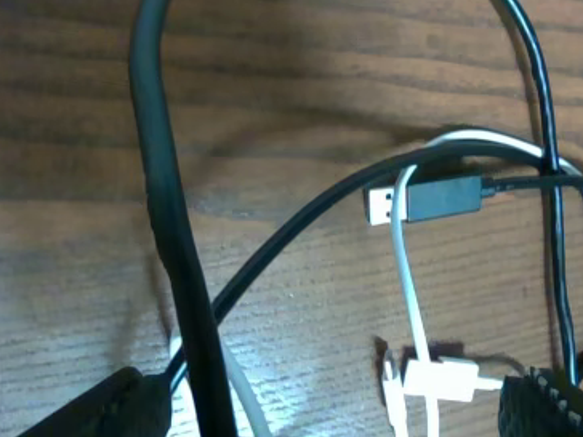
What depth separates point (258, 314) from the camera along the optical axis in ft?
0.539

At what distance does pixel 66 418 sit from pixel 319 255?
103mm

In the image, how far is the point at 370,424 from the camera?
0.179 meters

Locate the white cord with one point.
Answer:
(407, 295)

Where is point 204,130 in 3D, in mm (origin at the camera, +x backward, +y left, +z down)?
(-155, 25, -26)

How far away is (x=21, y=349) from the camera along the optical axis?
147 millimetres

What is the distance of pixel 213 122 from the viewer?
155 mm

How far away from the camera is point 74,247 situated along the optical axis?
0.148 m

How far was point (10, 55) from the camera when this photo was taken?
14.0 centimetres

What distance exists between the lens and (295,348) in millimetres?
169

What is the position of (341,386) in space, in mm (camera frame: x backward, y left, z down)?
(-175, -17, 57)

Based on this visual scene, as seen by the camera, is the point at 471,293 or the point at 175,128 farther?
the point at 471,293

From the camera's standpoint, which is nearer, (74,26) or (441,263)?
(74,26)

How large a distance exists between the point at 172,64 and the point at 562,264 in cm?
15.8

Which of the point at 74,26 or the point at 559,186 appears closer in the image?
the point at 74,26

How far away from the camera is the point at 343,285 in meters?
0.171

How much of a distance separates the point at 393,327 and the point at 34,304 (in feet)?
0.361

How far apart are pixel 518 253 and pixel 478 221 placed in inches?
0.89
